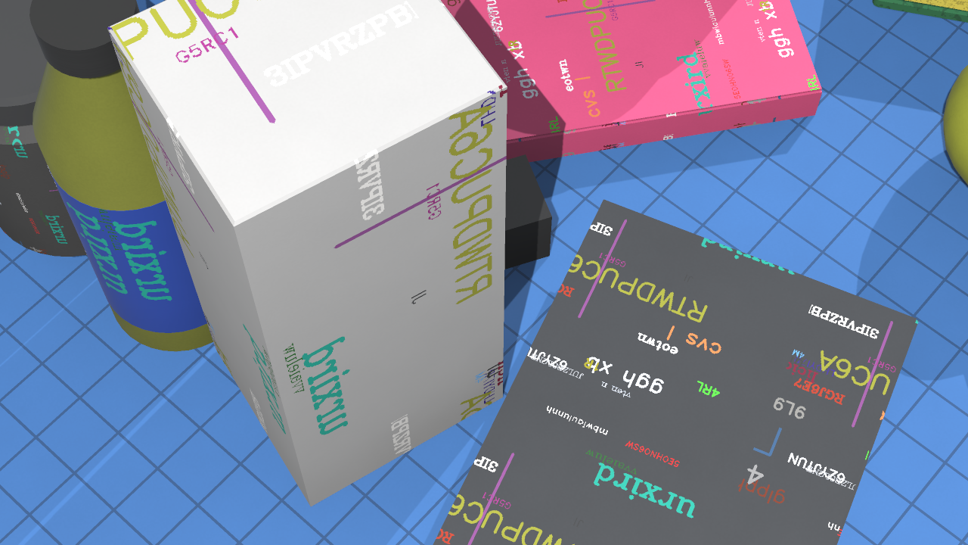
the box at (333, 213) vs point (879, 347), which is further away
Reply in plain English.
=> Point (879, 347) is further.
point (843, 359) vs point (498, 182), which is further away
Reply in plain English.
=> Point (843, 359) is further.
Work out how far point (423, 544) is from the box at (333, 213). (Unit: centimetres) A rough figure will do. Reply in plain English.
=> 18cm
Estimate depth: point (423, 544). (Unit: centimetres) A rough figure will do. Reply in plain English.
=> 55cm, roughly.
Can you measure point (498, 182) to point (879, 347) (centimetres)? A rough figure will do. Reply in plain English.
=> Best guess: 18cm.
